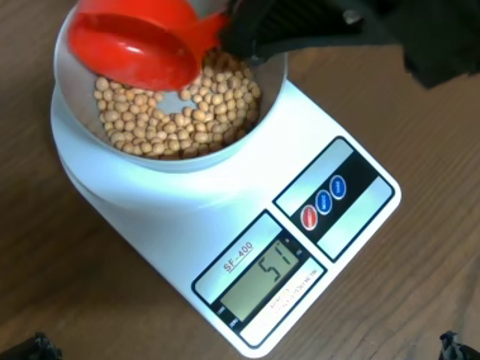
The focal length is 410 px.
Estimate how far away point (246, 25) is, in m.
0.169
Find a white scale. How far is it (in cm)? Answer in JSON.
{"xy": [251, 227], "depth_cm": 25.7}
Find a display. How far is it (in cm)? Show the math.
Position in the image: (267, 271)
Endpoints: (230, 310), (289, 250)
Size in pixels = √((289 − 230)² + (310 − 250)²) = 84 px
True size ≈ 5.1 cm
Depth = focal length × true size / size in pixels = 410 × 5.1 / 84 = 24.9 cm
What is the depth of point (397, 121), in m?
0.310
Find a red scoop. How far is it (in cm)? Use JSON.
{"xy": [141, 38], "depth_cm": 19.9}
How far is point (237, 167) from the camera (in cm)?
25.8
